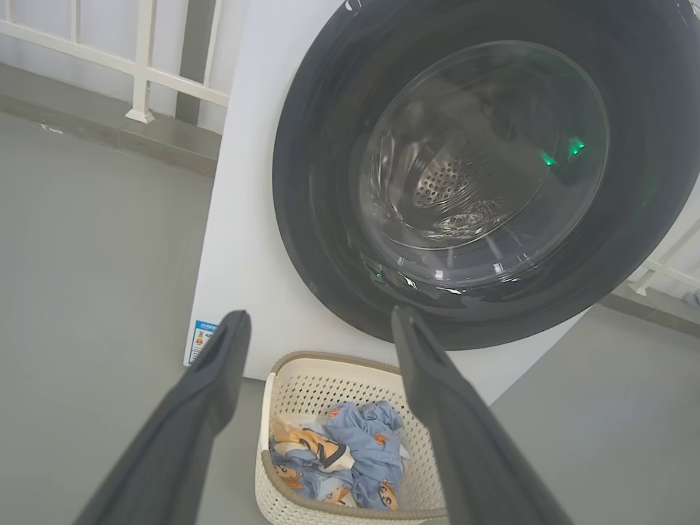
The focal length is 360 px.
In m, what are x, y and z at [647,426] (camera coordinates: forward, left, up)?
(0.972, -0.777, -0.430)

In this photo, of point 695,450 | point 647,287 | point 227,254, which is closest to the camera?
point 227,254

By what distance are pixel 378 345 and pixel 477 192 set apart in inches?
10.83

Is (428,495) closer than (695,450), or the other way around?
(428,495)

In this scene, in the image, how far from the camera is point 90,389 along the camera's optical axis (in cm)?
51.2

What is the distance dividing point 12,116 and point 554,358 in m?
1.709

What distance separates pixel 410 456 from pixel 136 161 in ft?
3.409

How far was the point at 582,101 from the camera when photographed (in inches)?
14.99

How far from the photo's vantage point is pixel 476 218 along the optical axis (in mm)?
517

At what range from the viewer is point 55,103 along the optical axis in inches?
37.62

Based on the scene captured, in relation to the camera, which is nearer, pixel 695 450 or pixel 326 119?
pixel 326 119

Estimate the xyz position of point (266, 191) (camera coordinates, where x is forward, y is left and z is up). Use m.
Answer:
(0.417, 0.097, 0.083)

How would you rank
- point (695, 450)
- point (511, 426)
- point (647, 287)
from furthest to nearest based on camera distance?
1. point (647, 287)
2. point (695, 450)
3. point (511, 426)

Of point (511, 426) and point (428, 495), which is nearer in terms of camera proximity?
point (428, 495)

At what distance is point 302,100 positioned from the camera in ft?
1.086

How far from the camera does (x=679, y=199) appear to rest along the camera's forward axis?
0.407m

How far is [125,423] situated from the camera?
19.56 inches

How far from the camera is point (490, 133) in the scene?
17.41 inches

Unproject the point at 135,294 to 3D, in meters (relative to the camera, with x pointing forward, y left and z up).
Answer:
(0.677, 0.412, -0.061)

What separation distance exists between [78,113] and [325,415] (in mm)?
1063

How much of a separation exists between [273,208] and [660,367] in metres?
1.401

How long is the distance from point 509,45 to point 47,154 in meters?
1.114

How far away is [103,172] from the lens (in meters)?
0.945
